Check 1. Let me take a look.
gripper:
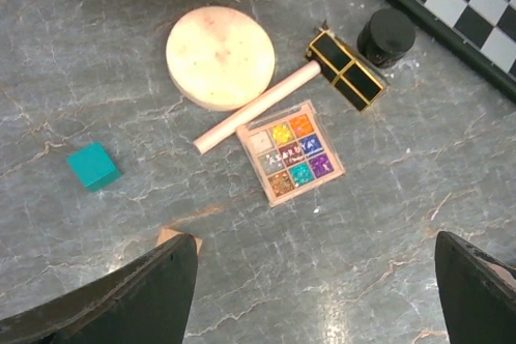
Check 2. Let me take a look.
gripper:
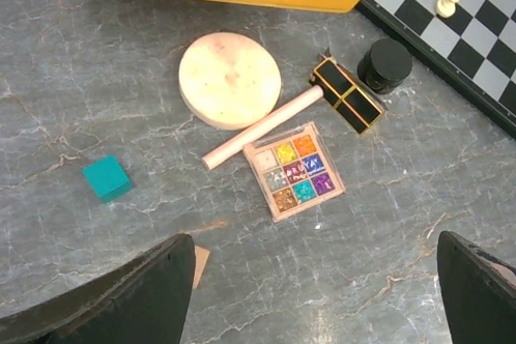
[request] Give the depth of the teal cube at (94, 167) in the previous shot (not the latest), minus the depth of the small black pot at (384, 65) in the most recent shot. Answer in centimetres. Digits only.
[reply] -10.7
